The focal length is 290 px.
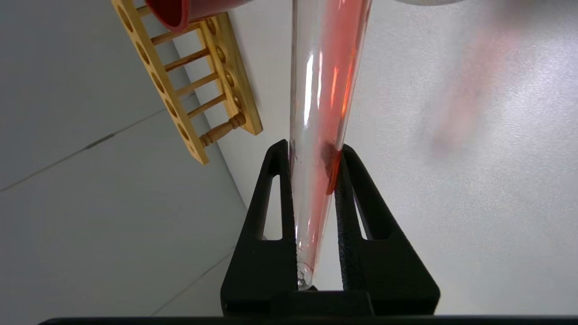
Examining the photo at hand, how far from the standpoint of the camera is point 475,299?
22.4 centimetres

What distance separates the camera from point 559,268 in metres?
0.156

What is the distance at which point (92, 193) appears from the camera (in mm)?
495

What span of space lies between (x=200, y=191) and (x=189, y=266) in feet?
0.641

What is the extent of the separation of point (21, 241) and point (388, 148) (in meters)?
0.565

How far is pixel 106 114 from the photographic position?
463mm

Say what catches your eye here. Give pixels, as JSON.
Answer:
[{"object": "wooden tube rack", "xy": [180, 85]}]

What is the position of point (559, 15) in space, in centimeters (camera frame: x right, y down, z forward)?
(9.8, -5.2, 10.4)

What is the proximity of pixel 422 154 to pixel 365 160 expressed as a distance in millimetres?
57

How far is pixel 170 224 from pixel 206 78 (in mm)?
382

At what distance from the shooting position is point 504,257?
181 mm

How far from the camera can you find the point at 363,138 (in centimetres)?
22.8

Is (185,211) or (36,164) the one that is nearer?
(36,164)

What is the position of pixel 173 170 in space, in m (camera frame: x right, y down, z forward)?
(-0.222, 0.020, 0.574)

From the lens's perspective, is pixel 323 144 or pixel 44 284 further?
pixel 44 284

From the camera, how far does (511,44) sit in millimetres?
119

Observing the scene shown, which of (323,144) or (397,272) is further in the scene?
(323,144)

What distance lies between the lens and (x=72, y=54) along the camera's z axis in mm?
406
